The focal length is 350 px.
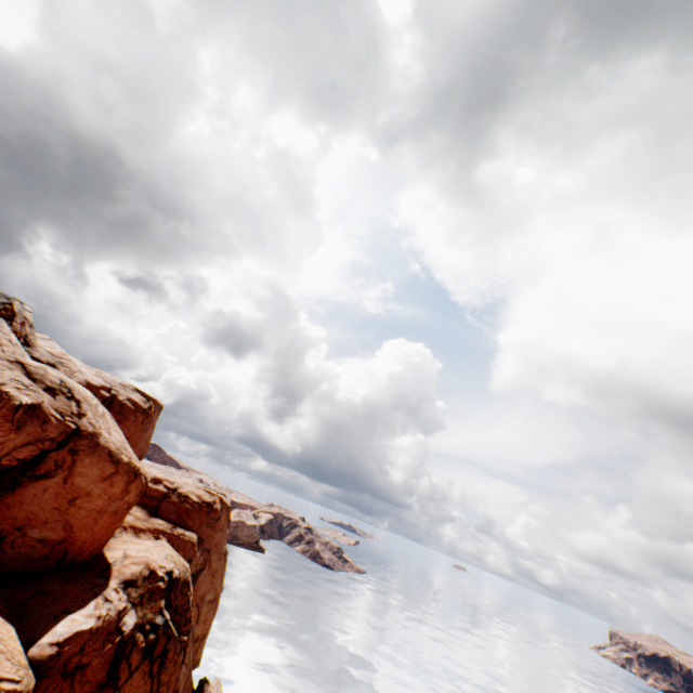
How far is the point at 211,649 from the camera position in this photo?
164 feet

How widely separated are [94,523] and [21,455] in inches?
310

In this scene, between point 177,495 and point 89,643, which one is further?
point 177,495

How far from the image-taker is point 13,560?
2314 centimetres

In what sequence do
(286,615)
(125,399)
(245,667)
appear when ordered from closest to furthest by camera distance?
1. (125,399)
2. (245,667)
3. (286,615)

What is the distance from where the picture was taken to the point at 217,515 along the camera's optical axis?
4903cm

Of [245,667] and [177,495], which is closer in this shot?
[177,495]

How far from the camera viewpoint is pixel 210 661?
155ft

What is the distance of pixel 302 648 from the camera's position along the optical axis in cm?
6047

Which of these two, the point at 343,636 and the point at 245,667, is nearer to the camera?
the point at 245,667

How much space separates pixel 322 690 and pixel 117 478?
4722 centimetres

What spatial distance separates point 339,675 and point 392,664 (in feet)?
57.3

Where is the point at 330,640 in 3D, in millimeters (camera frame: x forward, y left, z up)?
(67625, 3064, -57376)

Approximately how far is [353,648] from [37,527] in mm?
67992

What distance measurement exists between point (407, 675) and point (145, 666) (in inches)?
2487

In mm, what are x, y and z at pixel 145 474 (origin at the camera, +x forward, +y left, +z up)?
(30938, 17934, -11457)

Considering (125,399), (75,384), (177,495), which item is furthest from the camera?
(177,495)

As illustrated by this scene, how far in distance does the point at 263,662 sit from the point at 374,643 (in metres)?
33.2

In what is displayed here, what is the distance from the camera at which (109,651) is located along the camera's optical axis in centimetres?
2164

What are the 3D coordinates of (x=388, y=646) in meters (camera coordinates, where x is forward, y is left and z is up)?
(75.12, -9.04, -65.15)

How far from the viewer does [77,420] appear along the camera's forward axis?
2655 cm

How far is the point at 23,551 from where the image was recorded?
23453mm

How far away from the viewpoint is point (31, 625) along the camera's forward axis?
20.1 metres
